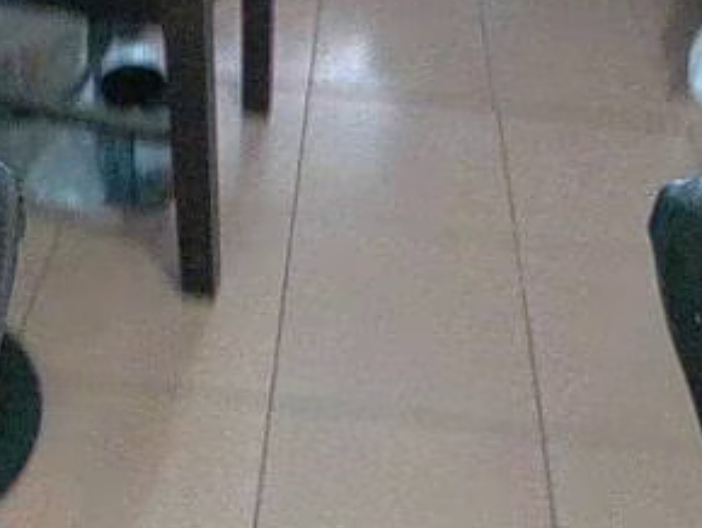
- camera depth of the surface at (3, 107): 38.3in.
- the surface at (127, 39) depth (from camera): 47.5in.
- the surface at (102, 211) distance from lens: 46.1in.
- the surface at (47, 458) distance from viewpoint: 37.4in.
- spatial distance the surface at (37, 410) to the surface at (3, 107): 12.0in.
